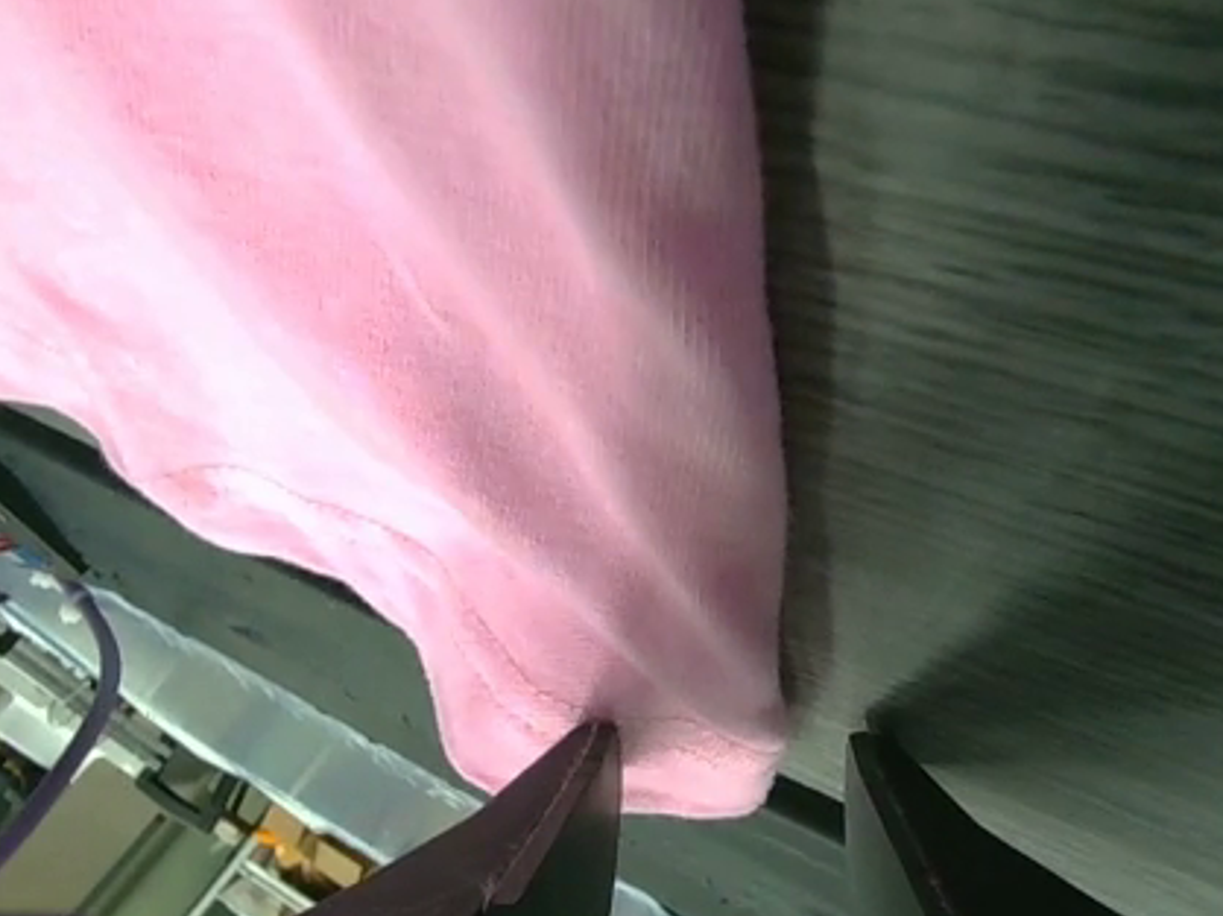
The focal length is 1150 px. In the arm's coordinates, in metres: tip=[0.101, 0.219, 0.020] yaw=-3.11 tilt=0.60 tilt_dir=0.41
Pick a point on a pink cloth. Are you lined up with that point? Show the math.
Pink cloth: pixel (349, 206)
Going straight down, the gripper lands at: (726, 739)
Offset right in the image ≈ -0.041 m
Offset up in the image ≈ 0.067 m
Image right, in the arm's axes = (cos(yaw), sin(yaw)) = (cos(-3.11), sin(-3.11)) = (-1.000, -0.032)
Image up, in the arm's axes = (-sin(yaw), cos(yaw)) = (0.032, -1.000)
Move = offset right × image right + offset up × image up = -0.041 × (-1.000, -0.032) + 0.067 × (0.032, -1.000) = (0.043, -0.066) m
Goal = tip + move = (0.101, 0.219) + (0.043, -0.066) = (0.144, 0.153) m
Length of the move = √(0.043² + (-0.066)²) = 0.079 m
Lined up (within 0.02 m)? 0.079 ≥ 0.02, so no
